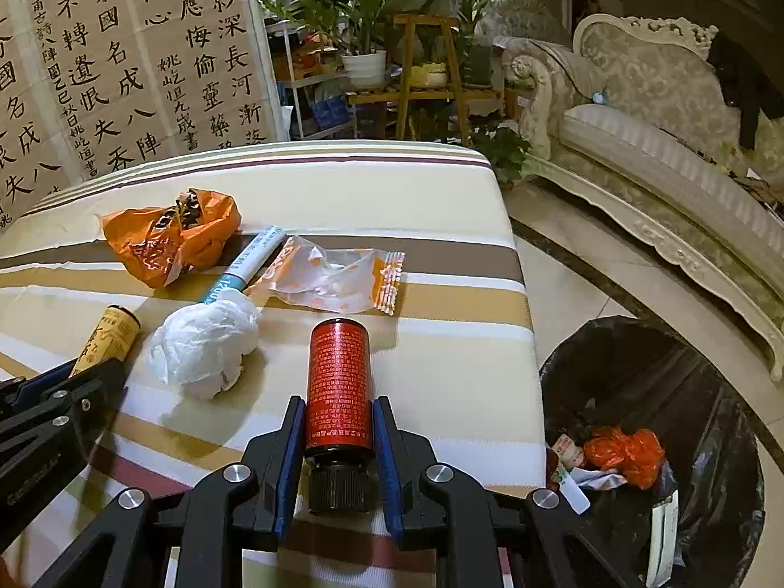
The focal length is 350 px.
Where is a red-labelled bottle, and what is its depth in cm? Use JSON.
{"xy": [337, 447], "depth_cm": 10.2}
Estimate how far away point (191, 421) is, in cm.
13.9
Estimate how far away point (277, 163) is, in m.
0.304
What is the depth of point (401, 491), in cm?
7.7
